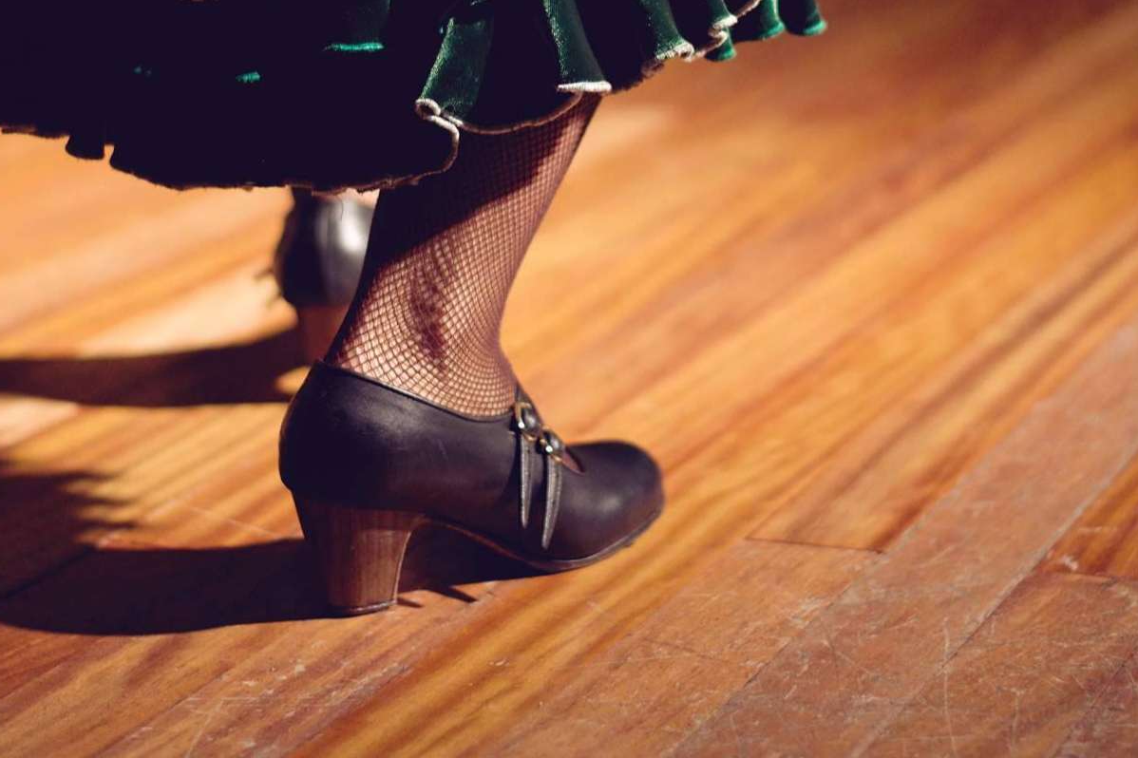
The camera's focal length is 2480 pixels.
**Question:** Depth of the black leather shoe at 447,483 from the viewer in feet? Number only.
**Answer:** 4.6

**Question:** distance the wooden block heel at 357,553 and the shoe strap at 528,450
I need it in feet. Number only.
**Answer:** 0.4

